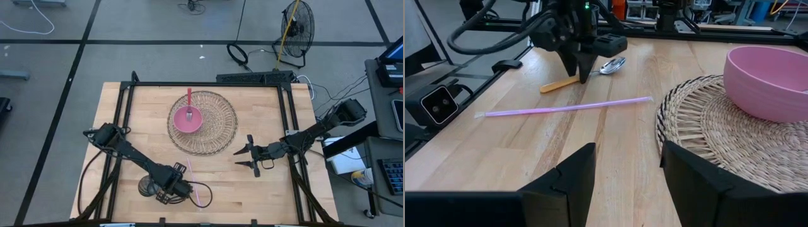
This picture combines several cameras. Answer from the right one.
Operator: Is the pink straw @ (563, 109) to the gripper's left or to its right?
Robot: Left
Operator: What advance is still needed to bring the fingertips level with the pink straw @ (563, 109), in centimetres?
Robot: Approximately 21.8 cm
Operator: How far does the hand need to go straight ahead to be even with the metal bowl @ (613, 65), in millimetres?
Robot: Approximately 339 mm
